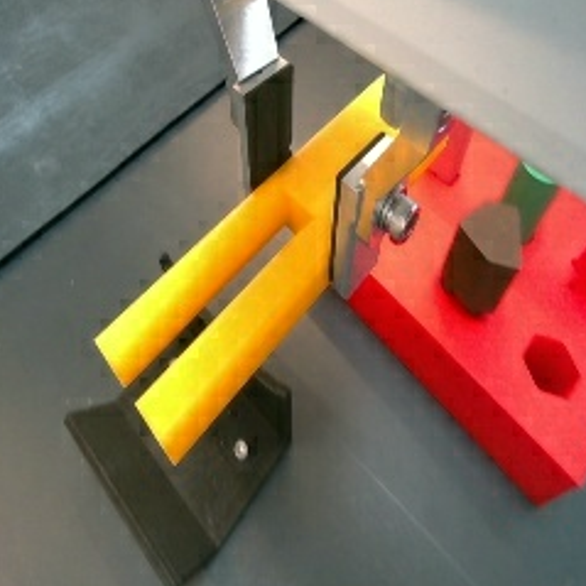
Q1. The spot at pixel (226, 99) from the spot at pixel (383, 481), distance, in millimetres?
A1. 366 mm

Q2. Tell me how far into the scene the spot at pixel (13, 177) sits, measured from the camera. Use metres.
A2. 0.36 m

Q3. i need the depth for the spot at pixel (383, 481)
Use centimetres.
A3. 28 cm

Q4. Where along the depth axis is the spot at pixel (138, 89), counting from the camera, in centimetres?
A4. 42 cm

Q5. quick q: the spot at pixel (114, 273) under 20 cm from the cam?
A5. no

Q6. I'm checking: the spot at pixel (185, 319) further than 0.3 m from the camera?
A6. no

